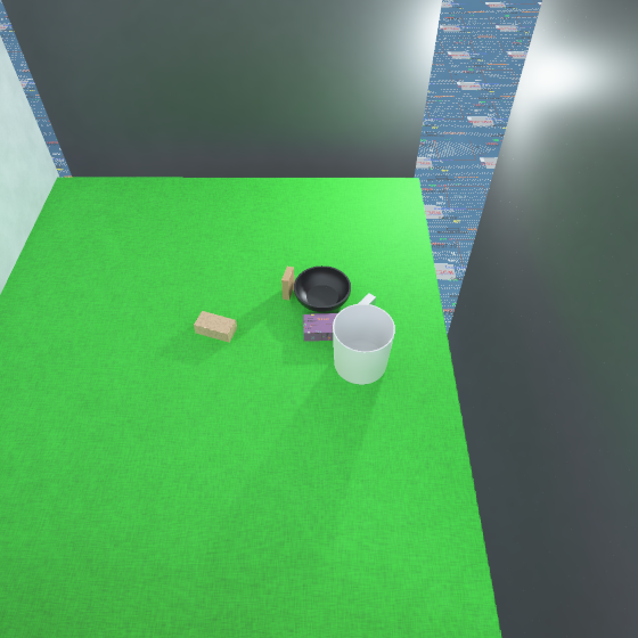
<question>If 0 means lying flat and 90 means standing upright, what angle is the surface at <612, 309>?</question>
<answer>90°</answer>
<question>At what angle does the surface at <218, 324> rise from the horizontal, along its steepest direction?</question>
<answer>1°</answer>
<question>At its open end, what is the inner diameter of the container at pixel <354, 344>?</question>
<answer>10.6 cm</answer>
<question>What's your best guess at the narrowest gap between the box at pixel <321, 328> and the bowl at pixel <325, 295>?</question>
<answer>0.9 cm</answer>
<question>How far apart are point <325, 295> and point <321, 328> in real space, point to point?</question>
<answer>11.2 cm</answer>
